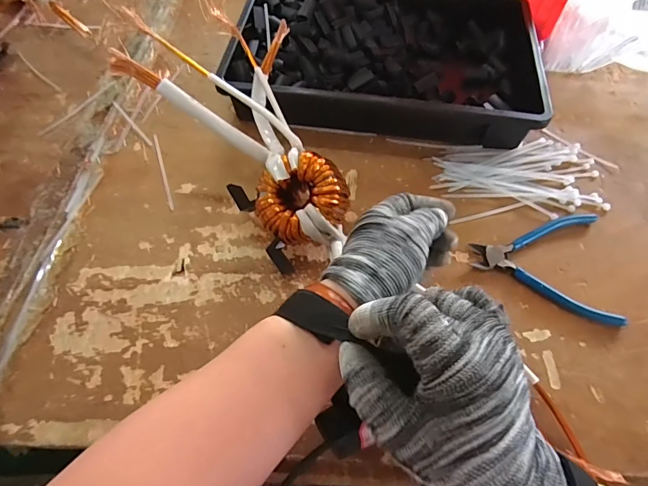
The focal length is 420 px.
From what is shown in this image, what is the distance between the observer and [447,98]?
499mm

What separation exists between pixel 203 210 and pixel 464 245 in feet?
0.903

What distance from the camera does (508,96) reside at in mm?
502

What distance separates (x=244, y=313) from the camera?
391mm

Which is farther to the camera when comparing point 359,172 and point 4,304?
point 359,172

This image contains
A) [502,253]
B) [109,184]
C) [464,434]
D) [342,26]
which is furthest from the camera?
[342,26]

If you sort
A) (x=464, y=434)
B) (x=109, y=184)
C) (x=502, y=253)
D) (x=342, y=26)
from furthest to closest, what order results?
(x=342, y=26) → (x=109, y=184) → (x=502, y=253) → (x=464, y=434)

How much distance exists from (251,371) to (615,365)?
32.7 centimetres

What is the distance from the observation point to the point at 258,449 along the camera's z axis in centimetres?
24.3

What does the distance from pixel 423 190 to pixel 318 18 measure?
270 mm

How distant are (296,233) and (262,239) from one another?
0.072 m

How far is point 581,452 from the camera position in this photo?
32.9cm

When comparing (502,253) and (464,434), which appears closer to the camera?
(464,434)

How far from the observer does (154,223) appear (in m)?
0.438

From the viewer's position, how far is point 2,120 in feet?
1.642

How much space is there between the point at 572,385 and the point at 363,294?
234 millimetres

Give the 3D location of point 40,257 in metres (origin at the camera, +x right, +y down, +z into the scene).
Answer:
(-0.271, 0.013, 0.411)

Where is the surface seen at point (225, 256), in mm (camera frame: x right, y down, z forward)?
(-97, 13, 420)

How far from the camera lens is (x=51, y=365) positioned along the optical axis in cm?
36.7

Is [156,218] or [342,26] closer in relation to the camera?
[156,218]

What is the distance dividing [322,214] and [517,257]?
21.0 centimetres

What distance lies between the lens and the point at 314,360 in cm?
25.0
